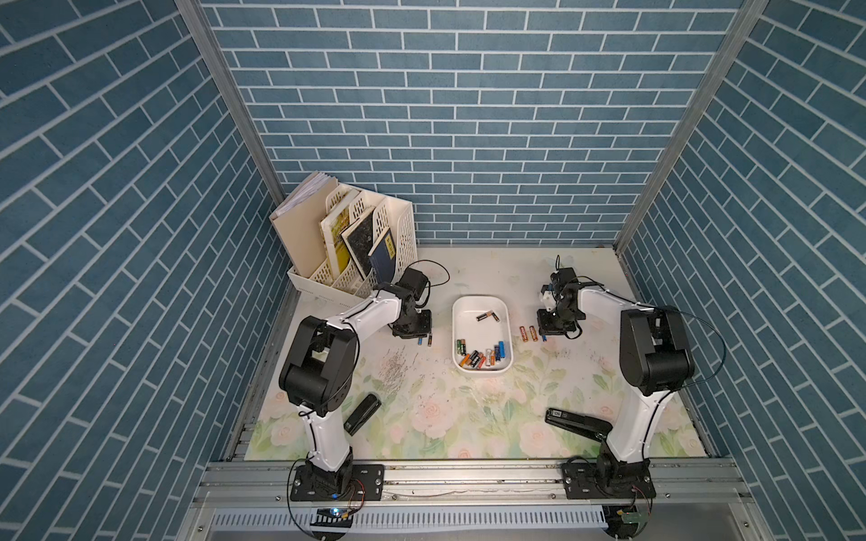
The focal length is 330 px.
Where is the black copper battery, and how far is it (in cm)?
(481, 316), 102.8 cm
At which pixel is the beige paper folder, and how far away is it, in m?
(297, 218), 0.906 m
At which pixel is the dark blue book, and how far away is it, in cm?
(384, 255), 105.5 cm
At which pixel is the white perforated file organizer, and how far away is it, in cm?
(368, 235), 101.8 cm
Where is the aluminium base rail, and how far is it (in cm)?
(219, 484), 76.0 cm
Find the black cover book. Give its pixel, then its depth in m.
(358, 238), 0.993 m
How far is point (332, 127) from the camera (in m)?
0.93
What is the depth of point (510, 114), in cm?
89.8
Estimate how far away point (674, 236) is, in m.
0.98
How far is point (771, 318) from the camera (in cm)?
68.4
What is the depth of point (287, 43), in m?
0.77
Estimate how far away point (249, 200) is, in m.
0.94
